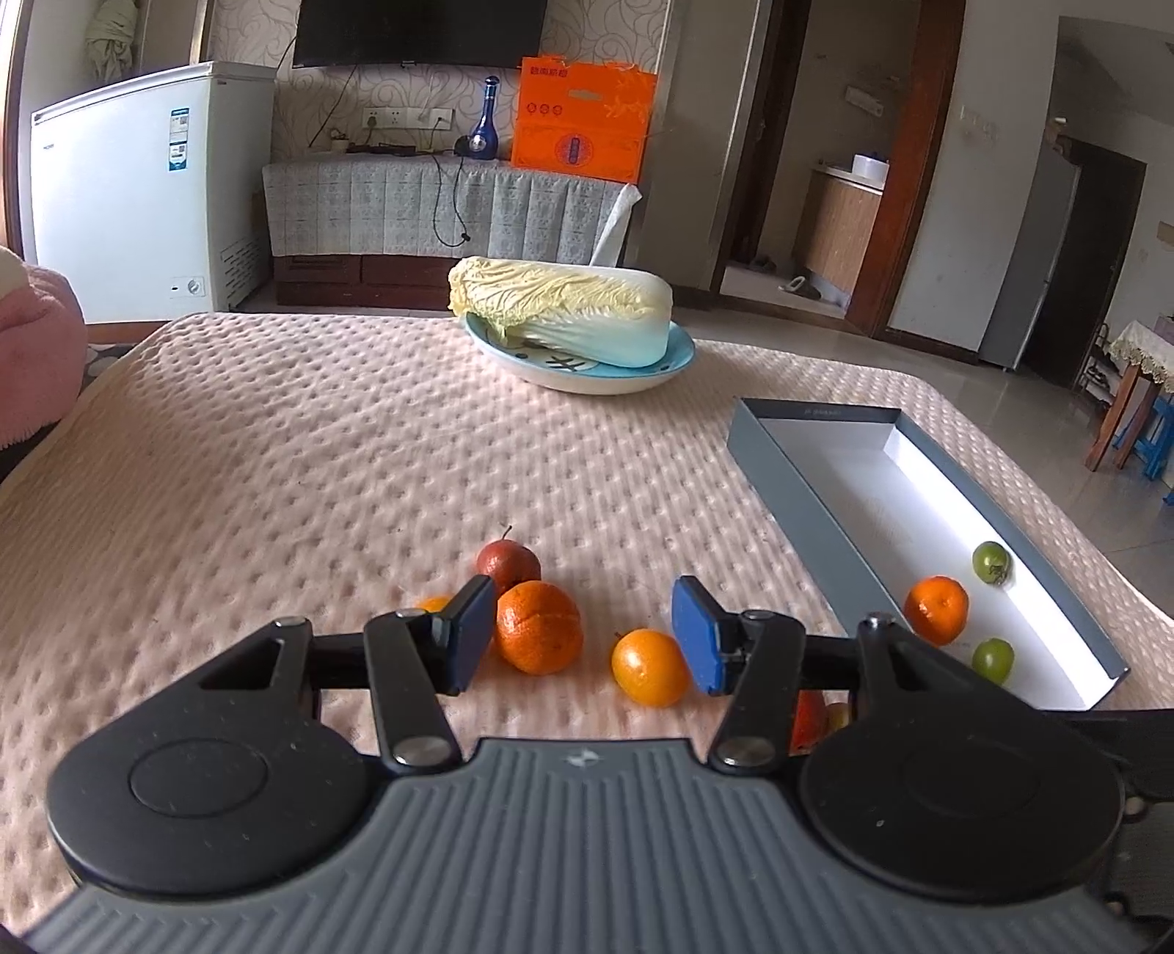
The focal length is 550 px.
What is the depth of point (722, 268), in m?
2.18
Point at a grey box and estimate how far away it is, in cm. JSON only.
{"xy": [799, 483], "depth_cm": 30.8}
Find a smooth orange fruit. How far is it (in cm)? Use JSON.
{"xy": [650, 666], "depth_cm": 20.7}
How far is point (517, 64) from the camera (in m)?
1.56
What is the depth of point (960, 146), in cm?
186.0
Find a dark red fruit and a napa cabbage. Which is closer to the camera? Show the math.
Dark red fruit: at (507, 561), depth ~ 23.9 cm
Napa cabbage: at (565, 312), depth ~ 43.5 cm
Comparison: 23.9 < 43.5
Closer: dark red fruit
